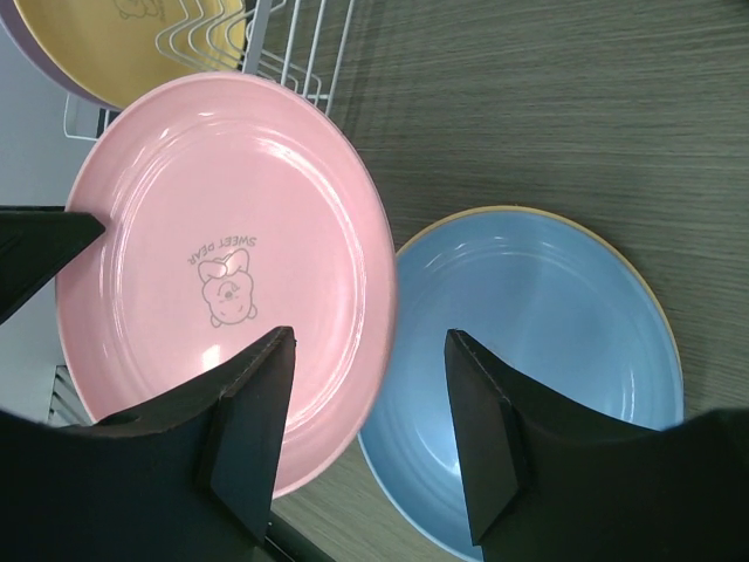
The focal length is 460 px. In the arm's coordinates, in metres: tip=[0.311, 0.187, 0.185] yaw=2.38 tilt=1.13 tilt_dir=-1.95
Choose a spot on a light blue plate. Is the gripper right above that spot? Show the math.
Light blue plate: pixel (538, 353)
Going straight down, the gripper lands at: (532, 337)
Error right in the picture ≈ 0.003 m
Error up in the picture ≈ -0.009 m
Picture right, in the arm's axes = (cos(yaw), sin(yaw)) = (cos(2.38), sin(2.38)) = (-0.724, 0.690)
Picture up, in the arm's axes = (-sin(yaw), cos(yaw)) = (-0.690, -0.724)
Move = error right × picture right + error up × picture up = 0.003 × (-0.724, 0.690) + (-0.009) × (-0.690, -0.724) = (0.004, 0.009) m
New position = tip + move = (0.311, 0.187) + (0.004, 0.009) = (0.315, 0.196) m
Length of the move = √(0.004² + 0.009²) = 0.010 m
Lined up (within 0.02 m)? 0.010 < 0.02, so yes
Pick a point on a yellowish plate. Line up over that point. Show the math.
Yellowish plate: pixel (118, 35)
Going straight down, the gripper lands at: (532, 337)
Error right in the picture ≈ -0.316 m
Error up in the picture ≈ 0.263 m
Picture right, in the arm's axes = (cos(yaw), sin(yaw)) = (cos(2.38), sin(2.38)) = (-0.724, 0.690)
Picture up, in the arm's axes = (-sin(yaw), cos(yaw)) = (-0.690, -0.724)
Move = error right × picture right + error up × picture up = -0.316 × (-0.724, 0.690) + 0.263 × (-0.690, -0.724) = (0.047, -0.408) m
New position = tip + move = (0.311, 0.187) + (0.047, -0.408) = (0.358, -0.221) m
Length of the move = √(0.047² + (-0.408)²) = 0.411 m
Lined up before moving (within 0.02 m)? 0.411 ≥ 0.02, so no
